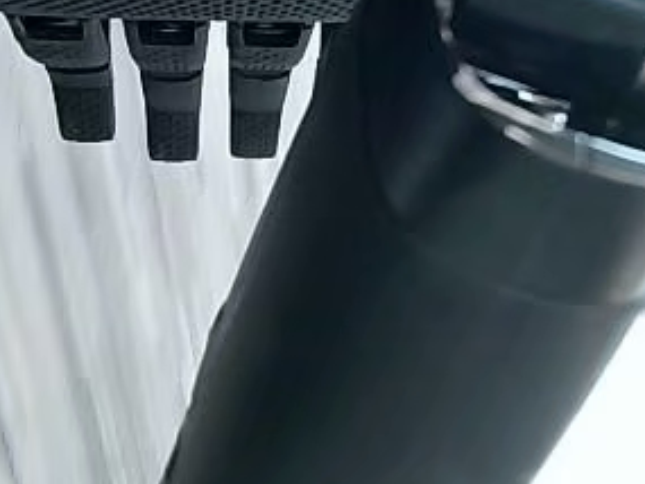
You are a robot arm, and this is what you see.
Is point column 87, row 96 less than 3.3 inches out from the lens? nope
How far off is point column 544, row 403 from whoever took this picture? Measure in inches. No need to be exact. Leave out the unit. 3
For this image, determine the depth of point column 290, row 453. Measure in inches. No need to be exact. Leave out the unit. 3
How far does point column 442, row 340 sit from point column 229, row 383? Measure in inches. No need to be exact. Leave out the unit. 1
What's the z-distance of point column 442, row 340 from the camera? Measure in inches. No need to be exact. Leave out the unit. 3
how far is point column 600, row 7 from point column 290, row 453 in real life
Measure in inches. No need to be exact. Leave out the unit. 2
